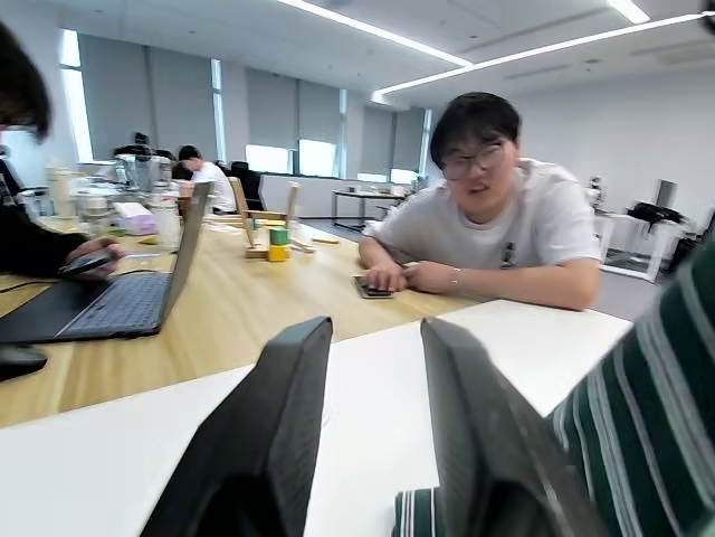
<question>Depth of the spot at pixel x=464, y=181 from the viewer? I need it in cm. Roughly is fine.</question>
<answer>72</answer>
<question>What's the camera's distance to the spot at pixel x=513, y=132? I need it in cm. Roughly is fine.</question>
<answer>68</answer>
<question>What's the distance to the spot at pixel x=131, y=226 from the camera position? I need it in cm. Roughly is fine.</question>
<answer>102</answer>
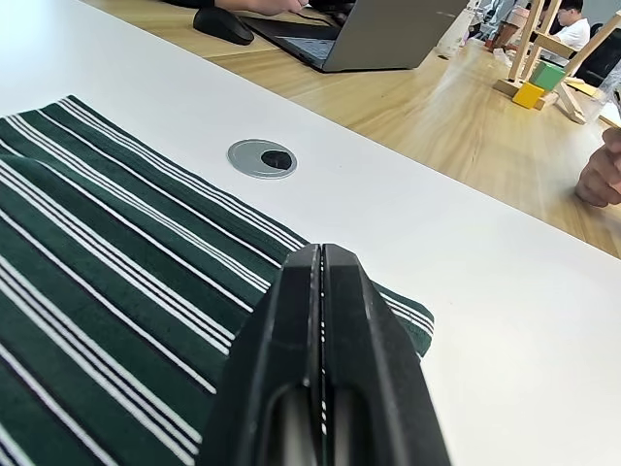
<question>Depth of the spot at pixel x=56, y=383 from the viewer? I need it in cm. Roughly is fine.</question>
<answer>11</answer>
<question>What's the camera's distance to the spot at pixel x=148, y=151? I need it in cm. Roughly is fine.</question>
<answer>21</answer>
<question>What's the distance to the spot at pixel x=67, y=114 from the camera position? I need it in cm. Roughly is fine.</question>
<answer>21</answer>
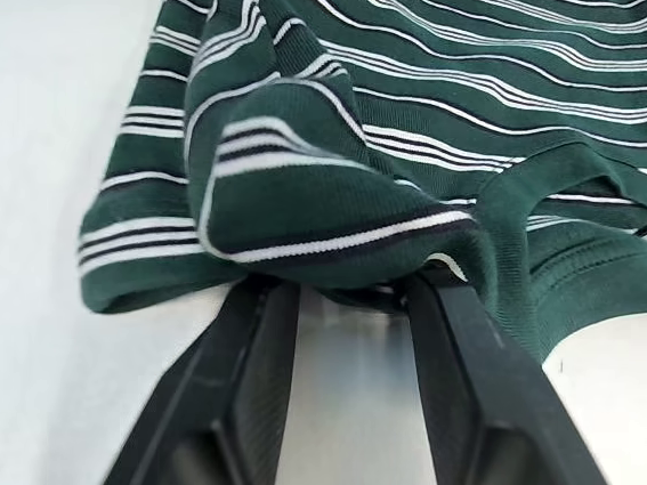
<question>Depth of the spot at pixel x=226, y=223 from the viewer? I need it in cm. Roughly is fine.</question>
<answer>7</answer>
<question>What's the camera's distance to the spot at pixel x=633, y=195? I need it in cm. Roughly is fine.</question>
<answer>13</answer>
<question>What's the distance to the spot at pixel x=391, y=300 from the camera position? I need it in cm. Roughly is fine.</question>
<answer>9</answer>
